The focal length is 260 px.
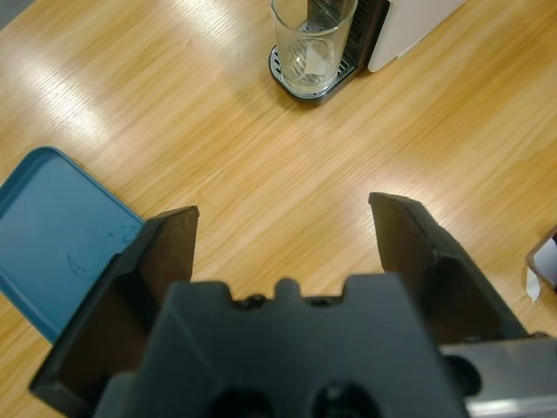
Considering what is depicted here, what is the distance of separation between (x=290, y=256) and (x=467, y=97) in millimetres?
277

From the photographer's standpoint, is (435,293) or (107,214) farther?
(107,214)

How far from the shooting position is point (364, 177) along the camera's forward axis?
0.295 m

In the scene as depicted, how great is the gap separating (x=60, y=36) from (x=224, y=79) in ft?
0.780

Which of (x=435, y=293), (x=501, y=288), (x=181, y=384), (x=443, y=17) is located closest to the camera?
(x=181, y=384)

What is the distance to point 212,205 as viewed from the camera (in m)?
0.299

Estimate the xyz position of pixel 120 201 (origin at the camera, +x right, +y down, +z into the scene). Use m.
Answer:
(-0.191, -0.028, 0.300)

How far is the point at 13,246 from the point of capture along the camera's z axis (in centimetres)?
30.3

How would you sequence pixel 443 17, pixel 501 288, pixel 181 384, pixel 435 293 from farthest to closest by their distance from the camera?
pixel 443 17 → pixel 501 288 → pixel 435 293 → pixel 181 384

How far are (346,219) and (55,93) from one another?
15.70 inches

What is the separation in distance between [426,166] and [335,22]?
179 millimetres

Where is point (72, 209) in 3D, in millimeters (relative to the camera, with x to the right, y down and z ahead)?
(-251, -19, 304)

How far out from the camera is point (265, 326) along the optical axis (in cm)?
4.9

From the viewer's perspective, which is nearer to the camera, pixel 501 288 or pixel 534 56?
pixel 501 288

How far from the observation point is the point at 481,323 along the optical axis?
66 mm

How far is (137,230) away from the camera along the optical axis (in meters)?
0.298

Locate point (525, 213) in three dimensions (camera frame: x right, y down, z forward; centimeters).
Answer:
(26.7, -1.3, 28.2)

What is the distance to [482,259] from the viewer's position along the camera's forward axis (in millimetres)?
280

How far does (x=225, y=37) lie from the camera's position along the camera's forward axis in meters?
0.320

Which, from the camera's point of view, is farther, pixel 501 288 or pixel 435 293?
pixel 501 288

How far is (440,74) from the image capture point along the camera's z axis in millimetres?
303

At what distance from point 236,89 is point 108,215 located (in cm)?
21.3

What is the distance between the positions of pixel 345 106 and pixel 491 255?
0.761 feet
